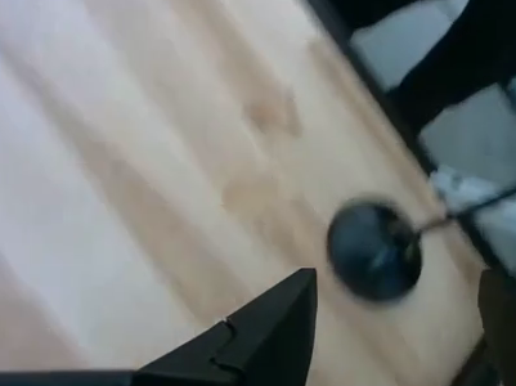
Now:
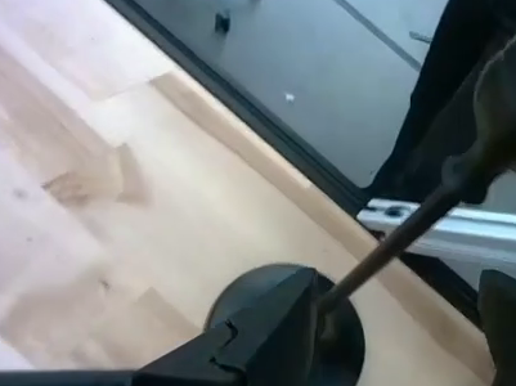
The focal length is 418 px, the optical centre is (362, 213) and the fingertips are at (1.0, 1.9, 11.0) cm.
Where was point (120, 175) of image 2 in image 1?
[285, 113]
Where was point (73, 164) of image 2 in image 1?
[259, 97]
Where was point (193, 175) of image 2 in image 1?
[328, 124]
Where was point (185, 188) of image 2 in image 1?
[323, 130]
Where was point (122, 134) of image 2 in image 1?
[289, 82]
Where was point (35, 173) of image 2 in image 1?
[239, 100]
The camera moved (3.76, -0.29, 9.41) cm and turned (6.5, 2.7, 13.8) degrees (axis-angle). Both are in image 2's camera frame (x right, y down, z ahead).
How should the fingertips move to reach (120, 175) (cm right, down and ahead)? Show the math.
In image 1: (285, 113)
Lens distortion: small
Without the rotation = (285, 113) rotated by (-6.5, -2.7, -13.8) degrees = (250, 184)
Shift in x = 250 - 120 = 130 px
Pixels from centre = 250 - 362 = -112 px
Depth = (focal length × move right - pixels from centre × move ahead) / shift = (418 × 3.76 - (-112) × 9.41) / 130 = (1571.68 - (-1053.92)) / 130 = 2625.6 / 130 = 20.2 cm
Right of the camera = (x - centre x) × depth / focal length = (120 - 362) × 20.2 / 418 = -11.7 cm
Down from the camera = (y - centre y) × depth / focal length = (175 - 213) × 20.2 / 418 = -1.8 cm
Offset = (right, down, depth) - fingertips = (-11.7, -1.8, 20.2) - (1.0, 1.9, 11.0) = (-12.7, -3.7, 9.2) cm
If I closed now, would that point be between the fingertips? no
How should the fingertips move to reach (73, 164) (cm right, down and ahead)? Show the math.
In image 1: (259, 97)
Lens distortion: small
Without the rotation = (259, 97) rotated by (-6.5, -2.7, -13.8) degrees = (221, 175)
Shift in x = 221 - 73 = 148 px
Pixels from centre = 221 - 362 = -141 px
Depth = (focal length × move right - pixels from centre × move ahead) / shift = (418 × 3.76 - (-141) × 9.41) / 148 = (1571.68 - (-1326.81)) / 148 = 2898.49 / 148 = 19.6 cm
Right of the camera ≈ -13.7 cm
Down from the camera ≈ -2.4 cm
Offset = (right, down, depth) - fingertips = (-13.7, -2.4, 19.6) - (1.0, 1.9, 11.0) = (-14.7, -4.3, 8.6) cm
If I closed now, would that point be between the fingertips? no
